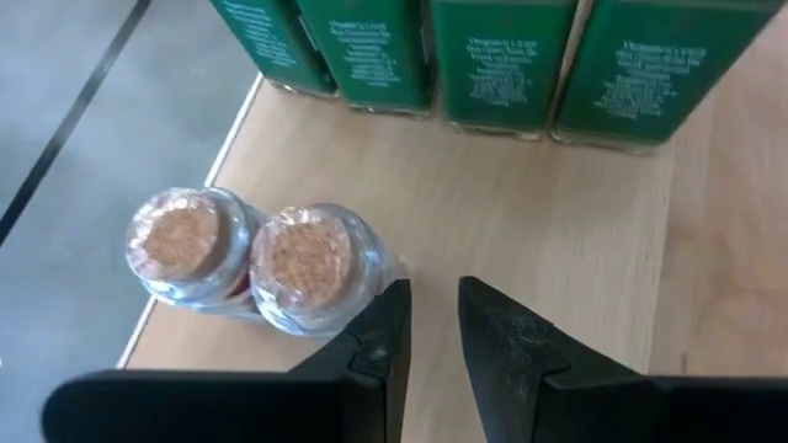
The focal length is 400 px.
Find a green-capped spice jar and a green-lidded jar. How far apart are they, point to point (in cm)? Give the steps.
Green-capped spice jar: pixel (266, 25), depth ≈ 15.1 cm
Green-lidded jar: pixel (499, 36), depth ≈ 11.7 cm
Offset in the image plane ≈ 8.2 cm
Depth offset = 15.1 - 11.7 = 3.4 cm
Straight-line distance = √(offset in the image plane² + depth offset²) = √(8.2² + 3.4²) = 8.9 cm
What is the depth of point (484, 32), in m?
0.12
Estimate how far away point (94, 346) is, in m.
1.09
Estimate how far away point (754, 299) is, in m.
0.17
